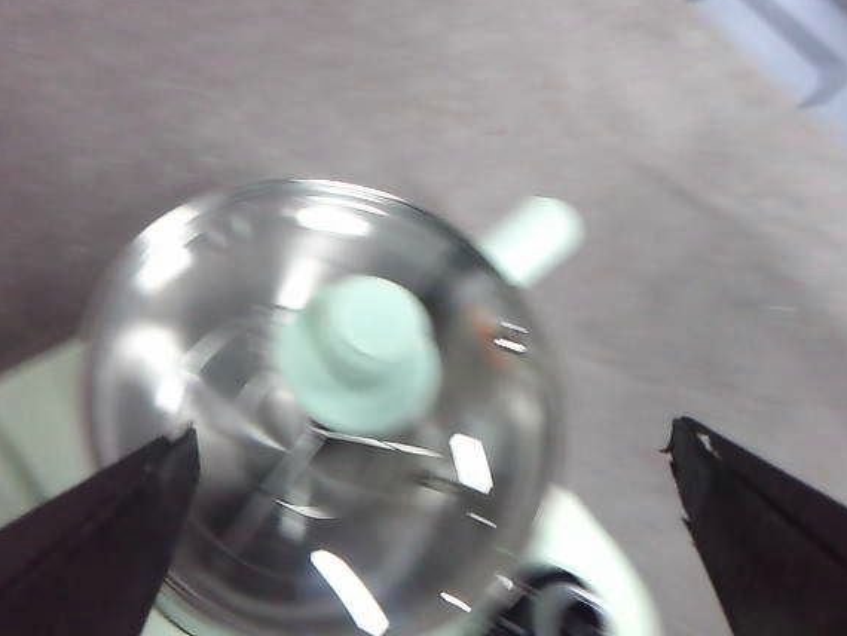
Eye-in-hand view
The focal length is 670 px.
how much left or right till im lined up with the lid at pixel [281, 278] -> Left: 2.2 in
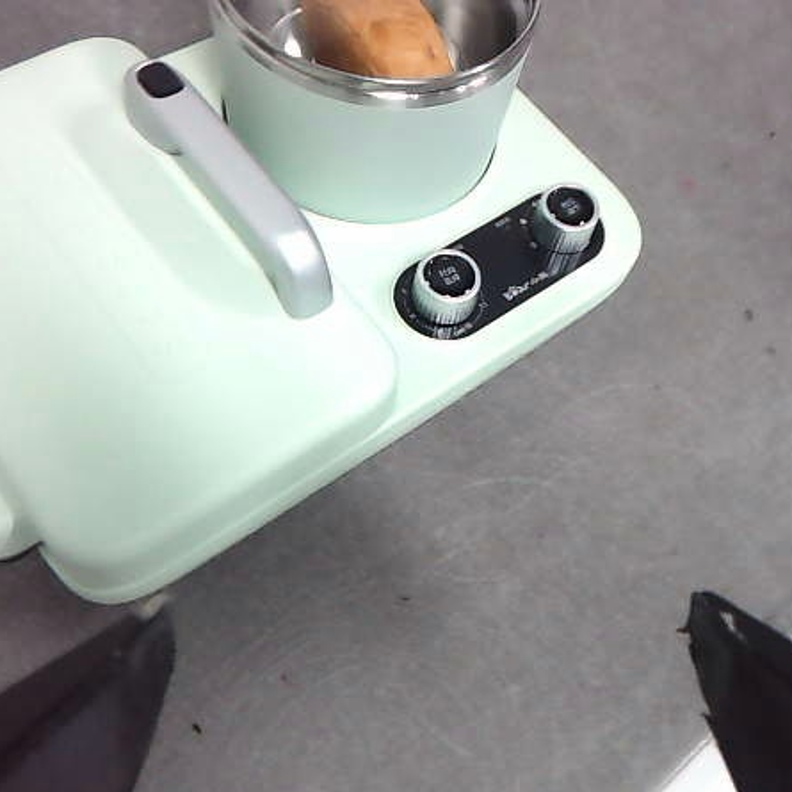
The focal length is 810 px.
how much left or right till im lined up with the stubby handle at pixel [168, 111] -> Left: 4.6 in
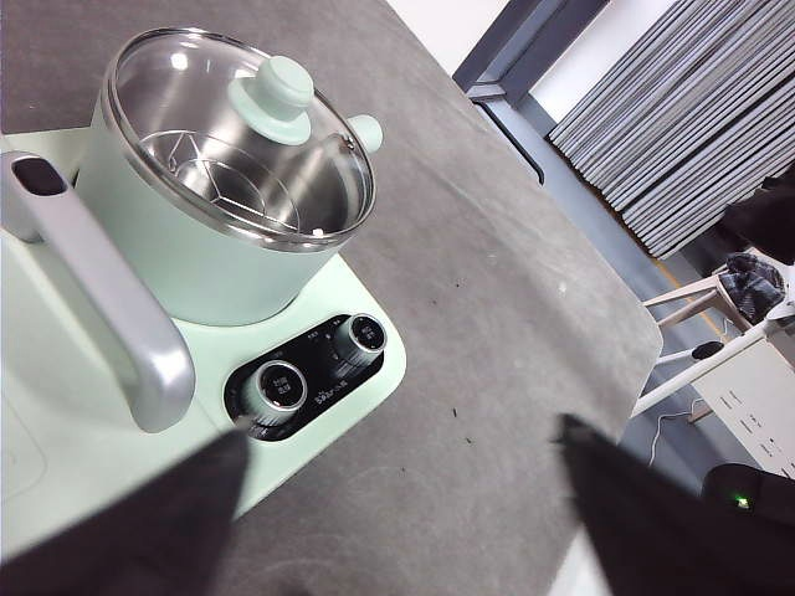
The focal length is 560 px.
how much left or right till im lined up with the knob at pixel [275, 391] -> Left: 3.0 in
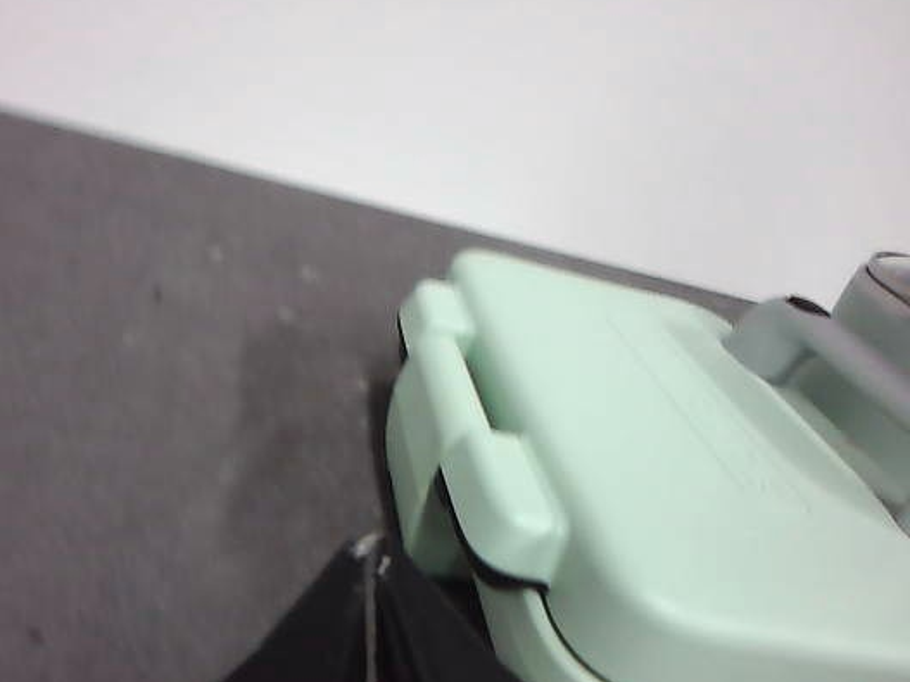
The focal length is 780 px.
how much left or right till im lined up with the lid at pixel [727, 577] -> Right: 3.9 in
